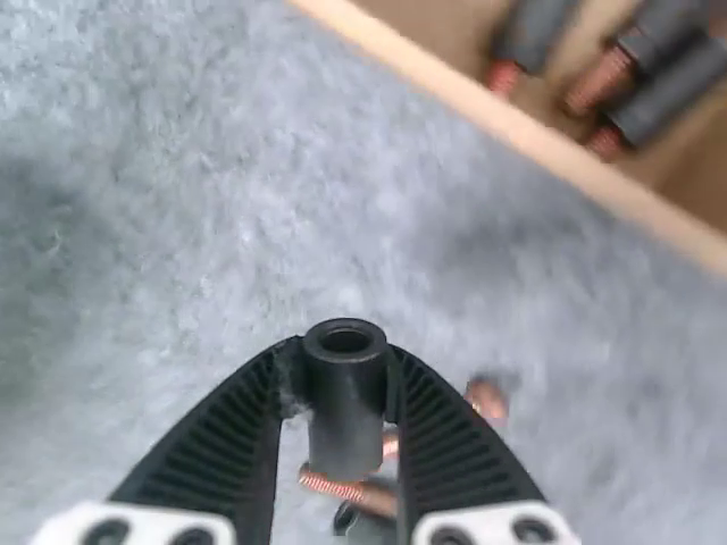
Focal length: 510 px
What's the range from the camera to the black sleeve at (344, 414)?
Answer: About 4.6 in.
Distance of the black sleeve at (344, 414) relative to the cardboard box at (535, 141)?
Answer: About 2.8 in.
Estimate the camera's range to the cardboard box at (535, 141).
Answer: About 4.2 in.
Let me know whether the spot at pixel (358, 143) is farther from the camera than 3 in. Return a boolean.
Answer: True
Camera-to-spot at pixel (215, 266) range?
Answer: About 7.1 in.
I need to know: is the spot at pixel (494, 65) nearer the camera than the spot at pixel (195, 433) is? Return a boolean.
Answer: False
